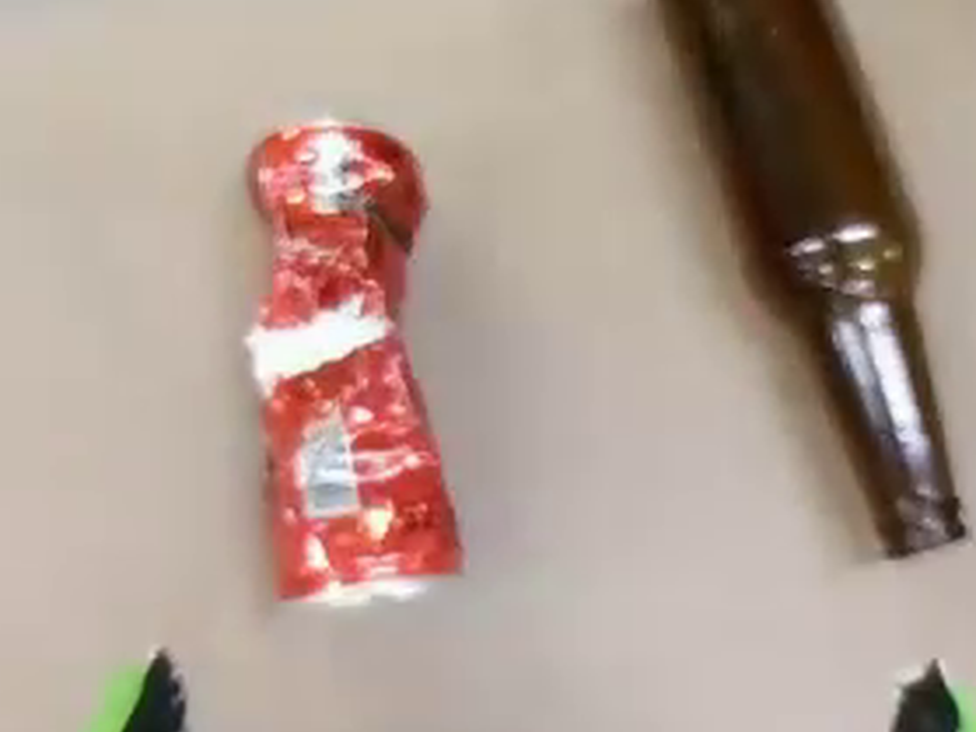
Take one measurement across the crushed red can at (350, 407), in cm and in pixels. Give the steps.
Physical span: about 13.1 cm
Edges: (322, 124), (370, 602)
Span in the image = sqrt((370 - 322)^2 + (602 - 124)^2) = 480 px
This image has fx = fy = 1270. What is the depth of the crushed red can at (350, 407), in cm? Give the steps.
Depth = focal length * physical span / span in the image = 1270 * 13.1 / 480 = 34.7 cm
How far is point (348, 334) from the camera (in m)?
0.338
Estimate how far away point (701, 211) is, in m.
0.392
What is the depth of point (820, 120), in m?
0.350
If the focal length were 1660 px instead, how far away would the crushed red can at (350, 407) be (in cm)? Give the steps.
Depth = focal length * physical span / span in the image = 1660 * 13.1 / 480 = 45.3 cm
